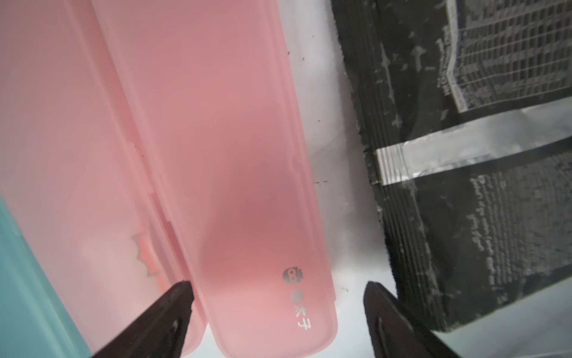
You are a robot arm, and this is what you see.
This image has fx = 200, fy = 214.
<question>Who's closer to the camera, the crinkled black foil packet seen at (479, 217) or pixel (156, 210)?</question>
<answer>The closer one is the crinkled black foil packet seen at (479, 217).</answer>
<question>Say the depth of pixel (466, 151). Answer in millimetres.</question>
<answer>Pixel (466, 151) sits about 91 mm away.</answer>
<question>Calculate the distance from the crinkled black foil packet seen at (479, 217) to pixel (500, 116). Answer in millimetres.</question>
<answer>Around 43 mm.</answer>
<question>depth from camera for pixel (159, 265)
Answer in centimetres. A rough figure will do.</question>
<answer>It's roughly 13 cm from the lens.</answer>
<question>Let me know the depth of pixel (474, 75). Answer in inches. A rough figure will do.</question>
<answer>The camera is 3 in from pixel (474, 75).</answer>
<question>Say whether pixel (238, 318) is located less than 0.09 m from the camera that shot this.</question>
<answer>No</answer>
